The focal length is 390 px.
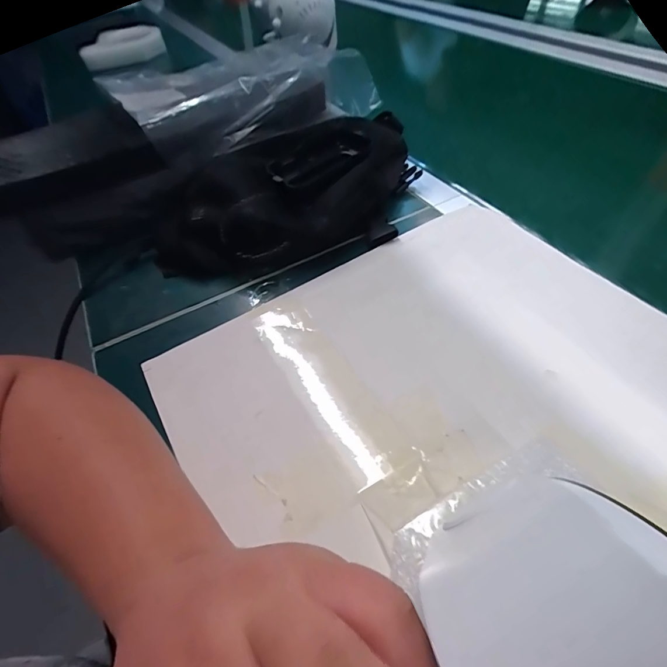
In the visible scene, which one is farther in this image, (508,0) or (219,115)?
(508,0)

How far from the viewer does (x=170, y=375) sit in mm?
304

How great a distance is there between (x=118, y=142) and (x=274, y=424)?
30.5 centimetres

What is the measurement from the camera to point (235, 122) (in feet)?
1.29

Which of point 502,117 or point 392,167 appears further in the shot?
point 502,117

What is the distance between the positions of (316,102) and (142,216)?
22.4 cm

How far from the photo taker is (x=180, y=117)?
1.221 ft

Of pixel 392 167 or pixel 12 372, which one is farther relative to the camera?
pixel 392 167

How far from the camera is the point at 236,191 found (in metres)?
0.36

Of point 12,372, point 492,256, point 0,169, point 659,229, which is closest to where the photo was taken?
point 12,372

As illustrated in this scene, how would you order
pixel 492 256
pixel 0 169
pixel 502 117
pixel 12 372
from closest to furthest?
1. pixel 12 372
2. pixel 492 256
3. pixel 0 169
4. pixel 502 117

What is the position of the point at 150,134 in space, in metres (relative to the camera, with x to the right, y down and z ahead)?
(-0.174, -0.189, 0.372)

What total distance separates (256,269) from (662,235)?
71.9 centimetres

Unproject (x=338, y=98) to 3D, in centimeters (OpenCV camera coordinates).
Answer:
(0.5, -25.8, 43.1)

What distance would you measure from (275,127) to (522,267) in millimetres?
289

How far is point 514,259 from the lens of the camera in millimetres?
332

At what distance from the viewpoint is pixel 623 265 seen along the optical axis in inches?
29.41

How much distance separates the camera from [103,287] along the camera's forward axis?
37.2 centimetres

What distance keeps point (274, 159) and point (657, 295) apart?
2.424ft

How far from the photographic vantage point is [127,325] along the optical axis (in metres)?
0.34

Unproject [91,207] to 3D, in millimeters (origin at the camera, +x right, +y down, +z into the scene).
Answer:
(-224, -116, 362)

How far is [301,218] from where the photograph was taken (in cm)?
36.7

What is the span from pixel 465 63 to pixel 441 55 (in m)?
0.12
